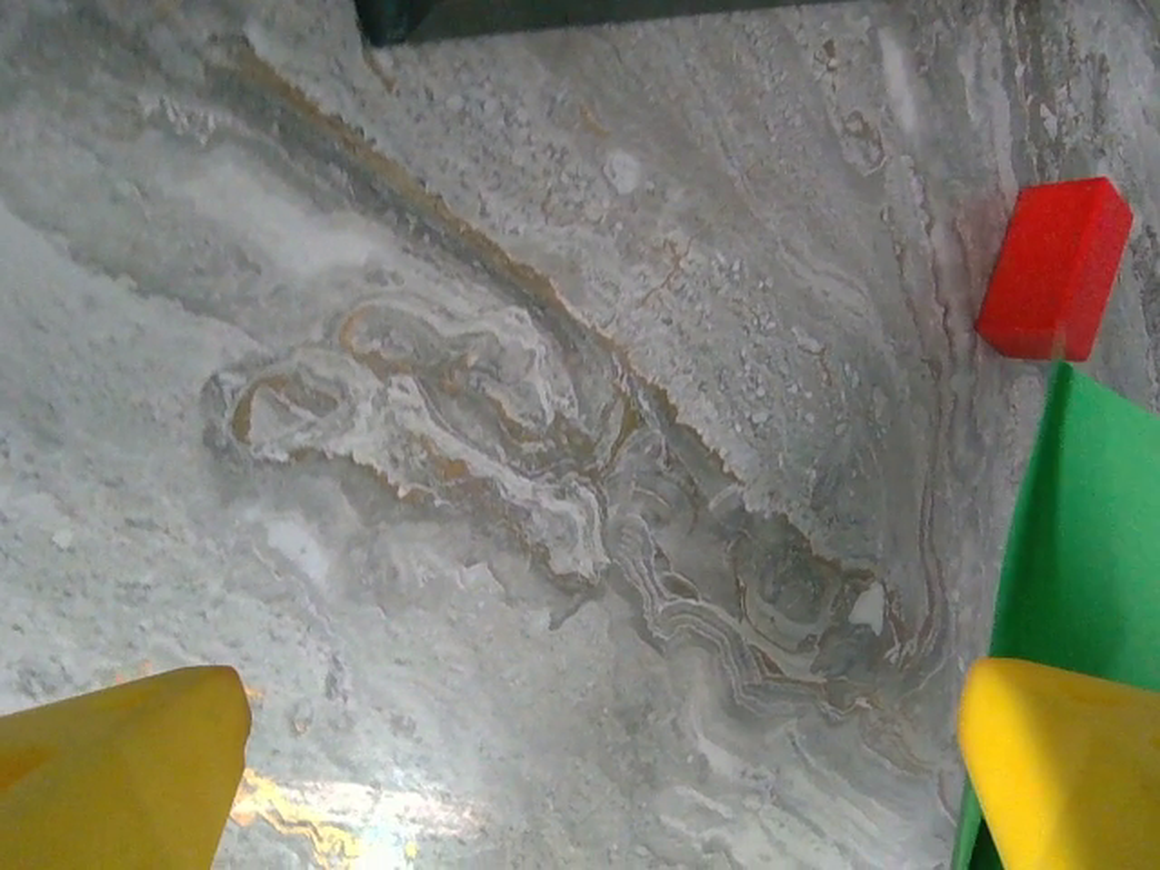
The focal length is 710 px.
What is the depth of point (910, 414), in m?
0.256
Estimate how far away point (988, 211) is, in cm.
26.4
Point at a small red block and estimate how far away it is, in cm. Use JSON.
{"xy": [1053, 280], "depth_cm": 25.1}
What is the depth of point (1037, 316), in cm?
25.2
